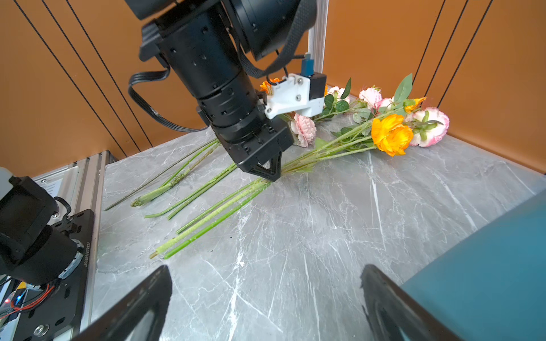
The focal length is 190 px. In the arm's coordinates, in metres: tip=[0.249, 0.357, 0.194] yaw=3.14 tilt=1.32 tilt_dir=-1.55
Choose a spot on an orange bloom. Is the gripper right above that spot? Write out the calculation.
Orange bloom: pixel (390, 134)
Spot straight below the gripper: below the image
Gap right in the image ≈ 0.220 m
Gap up in the image ≈ 0.255 m
Image right, in the arm's axes = (cos(yaw), sin(yaw)) = (cos(3.14), sin(3.14)) = (-1.000, 0.002)
Image up, in the arm's axes = (-sin(yaw), cos(yaw)) = (-0.002, -1.000)
Move = gap right × image right + gap up × image up = 0.220 × (-1.000, 0.002) + 0.255 × (-0.002, -1.000) = (-0.221, -0.255) m
New position = tip + move = (0.249, 0.357) + (-0.221, -0.255) = (0.028, 0.102) m
Length of the move = √((-0.221)² + (-0.255)²) = 0.337 m
Lined up (within 0.02 m)? 0.337 ≥ 0.02, so no
